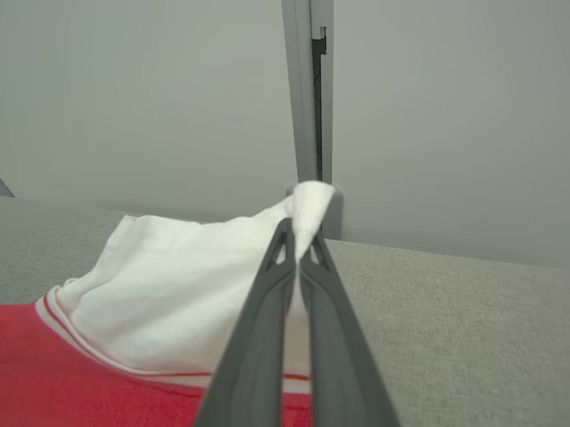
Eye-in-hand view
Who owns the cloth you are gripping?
I can't tell from the photo who owns it.
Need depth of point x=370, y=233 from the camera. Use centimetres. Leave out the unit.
58.7
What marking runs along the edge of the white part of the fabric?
Thin red stripe
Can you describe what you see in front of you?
My dark gripper fingers are holding up a bit of white fabric with red parts, which lies on a grey, carpet-like surface. Behind it are plain pale grey panels with a vertical metal strip between them.
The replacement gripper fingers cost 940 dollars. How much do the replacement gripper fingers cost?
They cost 940 dollars.
